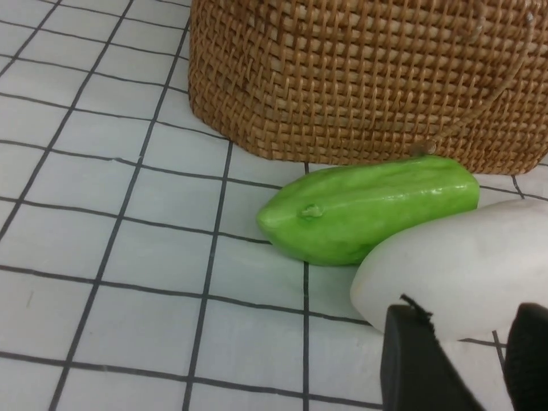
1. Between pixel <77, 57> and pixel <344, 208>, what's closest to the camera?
Pixel <344, 208>.
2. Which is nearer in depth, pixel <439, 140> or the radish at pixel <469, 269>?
The radish at pixel <469, 269>.
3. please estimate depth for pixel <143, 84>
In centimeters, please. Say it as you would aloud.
Thirty-three centimetres.
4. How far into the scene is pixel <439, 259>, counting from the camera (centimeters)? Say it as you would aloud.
Twenty-one centimetres.
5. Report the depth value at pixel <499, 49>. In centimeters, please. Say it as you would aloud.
Twenty-seven centimetres.
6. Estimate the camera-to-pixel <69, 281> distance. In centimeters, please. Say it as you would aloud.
Twenty-two centimetres.
